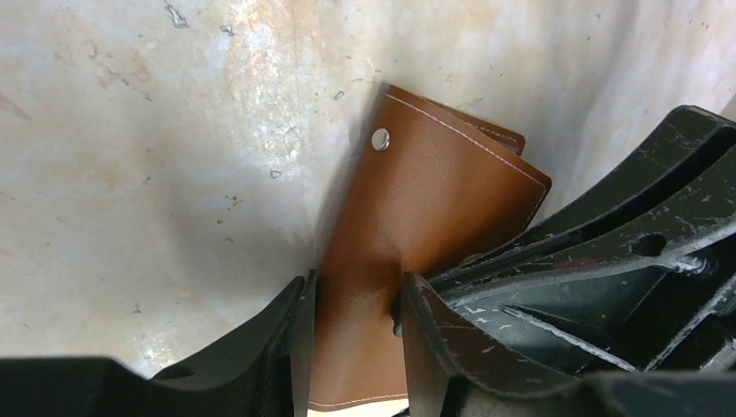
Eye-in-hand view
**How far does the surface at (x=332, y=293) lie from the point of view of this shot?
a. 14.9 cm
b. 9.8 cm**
a

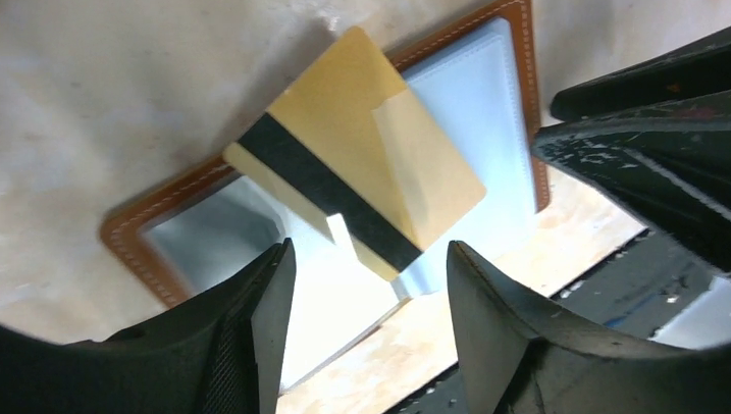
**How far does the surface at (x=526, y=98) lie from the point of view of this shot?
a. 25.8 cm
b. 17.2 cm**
b

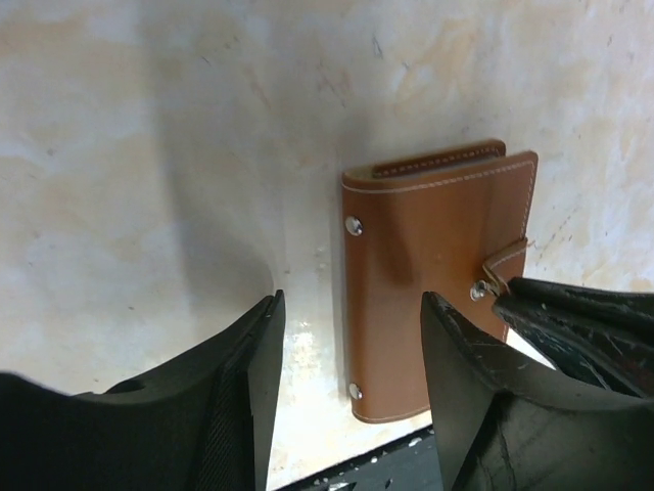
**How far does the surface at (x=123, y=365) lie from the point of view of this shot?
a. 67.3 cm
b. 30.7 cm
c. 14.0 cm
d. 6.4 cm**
c

